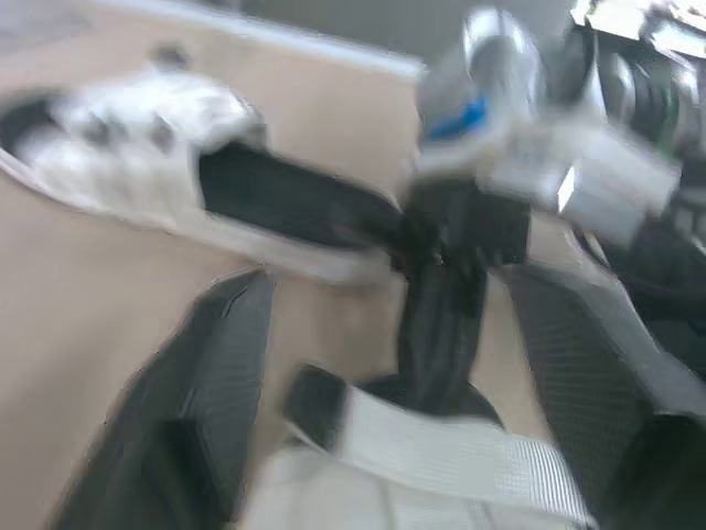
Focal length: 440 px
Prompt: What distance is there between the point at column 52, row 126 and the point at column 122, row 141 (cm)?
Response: Just about 4.6 centimeters.

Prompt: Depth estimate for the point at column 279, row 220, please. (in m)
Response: It's 0.250 meters away.

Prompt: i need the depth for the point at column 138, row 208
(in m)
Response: Around 0.259 meters.

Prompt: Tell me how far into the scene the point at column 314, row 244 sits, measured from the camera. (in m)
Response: Close to 0.251 meters.

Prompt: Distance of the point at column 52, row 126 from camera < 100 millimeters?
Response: No.

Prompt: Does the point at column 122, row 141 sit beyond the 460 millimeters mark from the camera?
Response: No.

